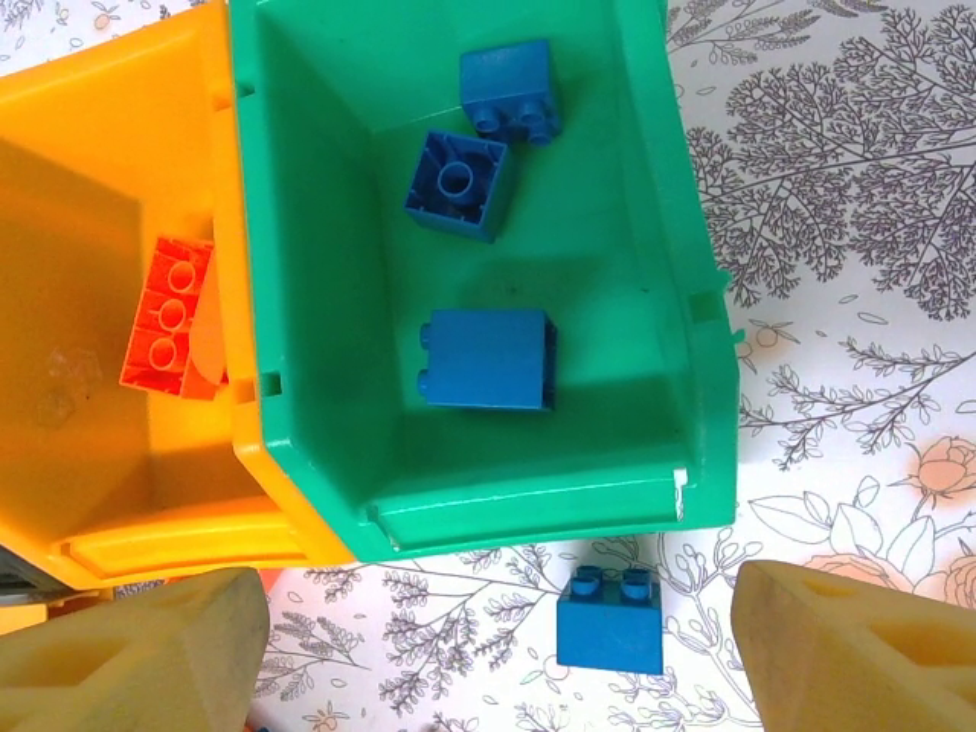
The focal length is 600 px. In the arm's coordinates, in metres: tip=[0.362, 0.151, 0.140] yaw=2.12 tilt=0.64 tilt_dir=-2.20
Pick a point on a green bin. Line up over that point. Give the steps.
Green bin: at (526, 496)
Where the gripper would land: (579, 526)
Gap right in the image ~ -0.014 m
Gap up in the image ~ 0.010 m
Image right, in the arm's axes = (cos(yaw), sin(yaw)) = (cos(2.12), sin(2.12)) = (-0.522, 0.853)
Image up, in the arm's axes = (-sin(yaw), cos(yaw)) = (-0.853, -0.522)
Move = gap right * image right + gap up * image up = -0.014 * (-0.522, 0.853) + 0.010 * (-0.853, -0.522) = (-0.001, -0.017) m
Goal = tip + move = (0.362, 0.151) + (-0.001, -0.017) = (0.361, 0.134) m
Length of the move = sqrt((-0.001)**2 + (-0.017)**2) = 0.017 m
Lined up already (within 0.02 m)? 0.017 < 0.02, so yes
